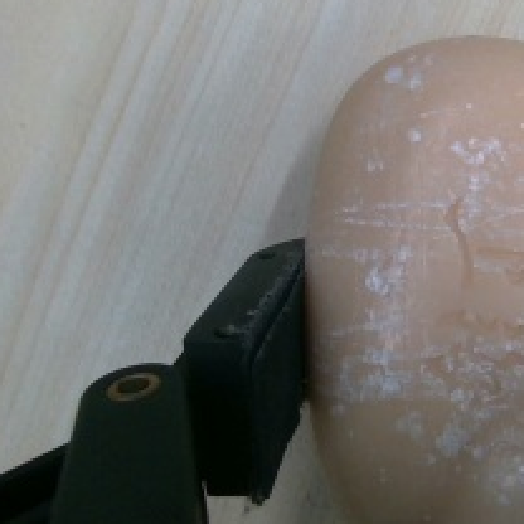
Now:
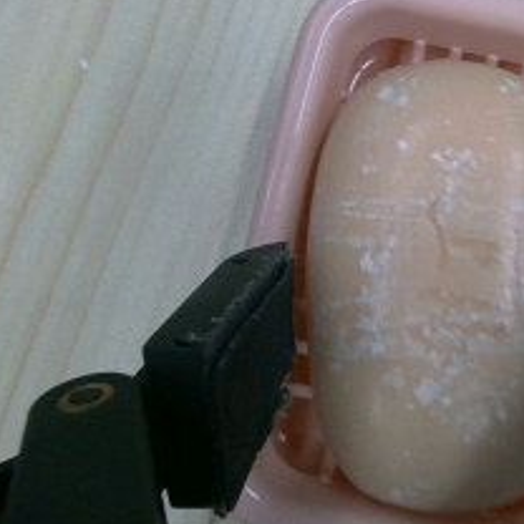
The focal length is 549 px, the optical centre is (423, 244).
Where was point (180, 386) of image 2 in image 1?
on the gripper
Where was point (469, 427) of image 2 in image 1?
moved
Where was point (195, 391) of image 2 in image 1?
on the gripper
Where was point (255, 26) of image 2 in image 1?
out of view
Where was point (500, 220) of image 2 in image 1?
moved
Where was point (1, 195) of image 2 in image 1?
out of view
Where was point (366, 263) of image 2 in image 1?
moved
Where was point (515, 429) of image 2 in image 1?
moved
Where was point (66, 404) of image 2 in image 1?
on the gripper
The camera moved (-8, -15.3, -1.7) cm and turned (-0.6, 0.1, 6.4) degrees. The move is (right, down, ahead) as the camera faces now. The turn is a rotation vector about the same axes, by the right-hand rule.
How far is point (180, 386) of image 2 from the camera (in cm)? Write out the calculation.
In image 1: it moves with the camera, so can't triangulate
Depth ~ 6.6 cm
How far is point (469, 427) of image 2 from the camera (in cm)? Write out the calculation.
In image 1: it moved, so can't triangulate
Depth ~ 10.1 cm
